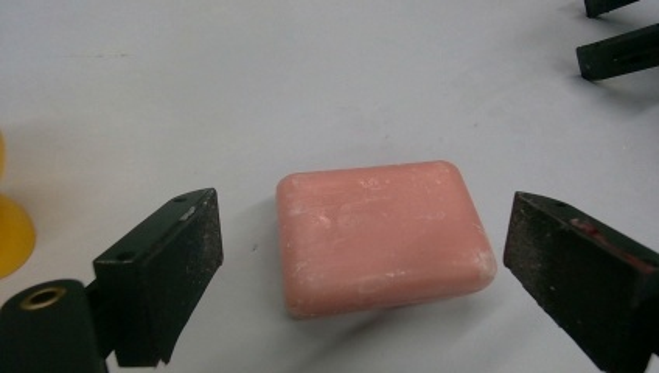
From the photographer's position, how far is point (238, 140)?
0.173 meters

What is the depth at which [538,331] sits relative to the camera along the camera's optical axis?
131mm

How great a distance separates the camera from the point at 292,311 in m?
0.113

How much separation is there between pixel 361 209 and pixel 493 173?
0.088 meters

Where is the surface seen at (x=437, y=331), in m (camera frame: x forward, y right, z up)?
(0.129, 0.042, -0.056)

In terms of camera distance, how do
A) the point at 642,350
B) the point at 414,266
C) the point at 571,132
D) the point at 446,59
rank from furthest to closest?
the point at 446,59, the point at 571,132, the point at 414,266, the point at 642,350

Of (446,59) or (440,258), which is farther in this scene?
(446,59)

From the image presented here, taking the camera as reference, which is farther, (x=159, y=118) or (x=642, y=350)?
(x=159, y=118)

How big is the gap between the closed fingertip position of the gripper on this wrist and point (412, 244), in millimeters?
24

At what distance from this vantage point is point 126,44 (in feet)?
0.682

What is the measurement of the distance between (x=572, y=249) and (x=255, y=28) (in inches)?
8.57

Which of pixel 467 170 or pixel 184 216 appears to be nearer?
pixel 184 216

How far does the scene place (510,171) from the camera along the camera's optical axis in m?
0.172

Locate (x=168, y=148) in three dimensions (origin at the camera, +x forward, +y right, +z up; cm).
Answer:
(16.7, -8.0, 1.9)

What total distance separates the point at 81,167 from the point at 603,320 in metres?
0.198

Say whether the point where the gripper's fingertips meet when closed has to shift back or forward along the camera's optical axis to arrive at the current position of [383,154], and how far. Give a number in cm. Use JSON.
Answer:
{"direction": "forward", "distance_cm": 6.1}

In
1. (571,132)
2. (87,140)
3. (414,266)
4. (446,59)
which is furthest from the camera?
(446,59)

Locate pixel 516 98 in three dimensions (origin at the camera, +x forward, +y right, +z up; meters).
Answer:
(0.201, 0.114, 0.053)

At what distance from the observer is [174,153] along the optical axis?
16.6 cm

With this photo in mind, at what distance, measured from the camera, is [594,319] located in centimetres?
6.7

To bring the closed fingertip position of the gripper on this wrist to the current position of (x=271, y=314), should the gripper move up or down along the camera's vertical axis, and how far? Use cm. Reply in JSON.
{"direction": "down", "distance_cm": 4.3}

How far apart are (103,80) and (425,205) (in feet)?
0.619

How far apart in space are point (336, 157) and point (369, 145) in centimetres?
1.9

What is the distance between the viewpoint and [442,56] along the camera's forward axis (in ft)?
0.719

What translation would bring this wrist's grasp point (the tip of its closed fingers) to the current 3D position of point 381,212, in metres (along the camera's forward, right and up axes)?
(0.011, 0.009, -0.003)

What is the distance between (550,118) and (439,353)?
15.1 cm

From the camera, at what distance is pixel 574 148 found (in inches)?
7.20
